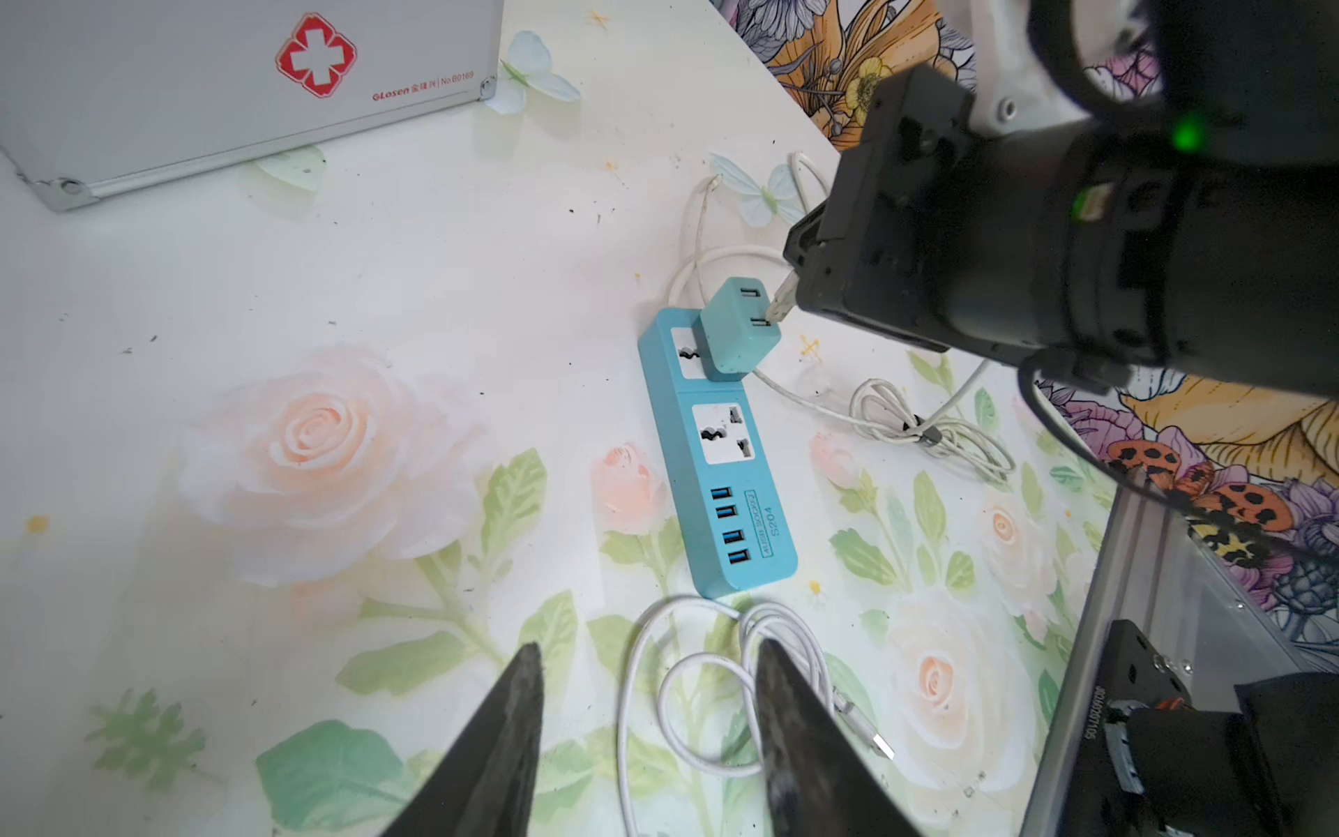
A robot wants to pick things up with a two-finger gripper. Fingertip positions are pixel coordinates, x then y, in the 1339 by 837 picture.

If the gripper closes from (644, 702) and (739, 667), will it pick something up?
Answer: No

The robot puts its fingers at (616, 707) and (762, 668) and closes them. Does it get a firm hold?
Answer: No

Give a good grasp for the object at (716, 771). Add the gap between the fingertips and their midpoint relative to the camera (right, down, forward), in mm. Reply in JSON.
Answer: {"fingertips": [[689, 616], [706, 828]], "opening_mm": 82, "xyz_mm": [20, 140, 227]}

